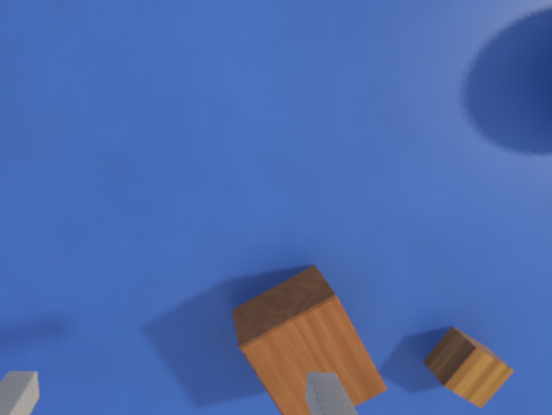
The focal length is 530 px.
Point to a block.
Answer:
[302,343]

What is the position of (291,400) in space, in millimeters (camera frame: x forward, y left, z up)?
(210, -6, -78)

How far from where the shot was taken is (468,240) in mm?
249

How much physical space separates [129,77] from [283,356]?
12.5 centimetres

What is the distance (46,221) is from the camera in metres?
0.216

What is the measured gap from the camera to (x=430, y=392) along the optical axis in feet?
0.866

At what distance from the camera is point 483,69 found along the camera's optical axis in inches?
9.16

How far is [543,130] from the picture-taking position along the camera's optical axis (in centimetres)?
24.3

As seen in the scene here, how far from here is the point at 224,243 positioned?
23.1cm

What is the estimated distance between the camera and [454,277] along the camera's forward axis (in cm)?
25.2

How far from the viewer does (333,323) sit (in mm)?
206

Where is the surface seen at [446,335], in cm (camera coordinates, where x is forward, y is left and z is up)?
(25.6, -7.9, -6.1)
